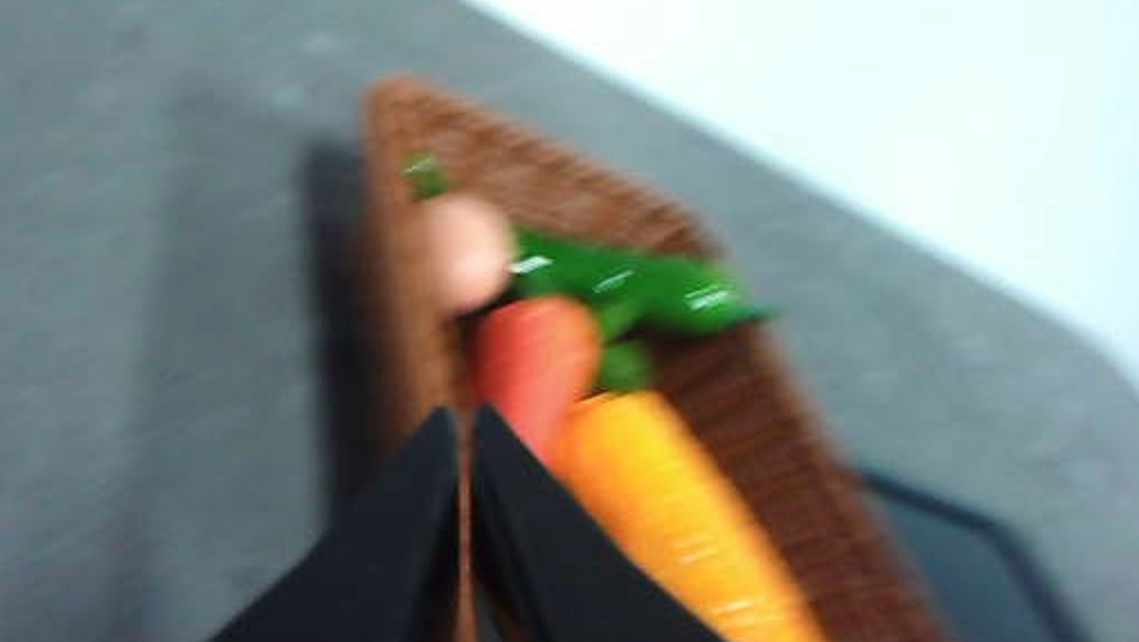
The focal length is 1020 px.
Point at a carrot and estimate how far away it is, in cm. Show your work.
Position in the image: (534, 366)
Endpoints: (478, 332), (581, 394)
Span in pixels = sqrt((581 - 478)^2 + (394 - 332)^2) = 120 px
Physical span: about 4.4 cm
Distance = focal length * physical span / span in pixels = 1020 * 4.4 / 120 = 37.4 cm
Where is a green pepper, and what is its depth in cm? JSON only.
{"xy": [656, 289], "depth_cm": 43.4}
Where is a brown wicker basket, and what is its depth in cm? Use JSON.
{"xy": [730, 388], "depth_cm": 42.7}
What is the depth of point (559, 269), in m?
0.439
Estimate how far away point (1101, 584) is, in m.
0.613
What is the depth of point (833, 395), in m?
0.600
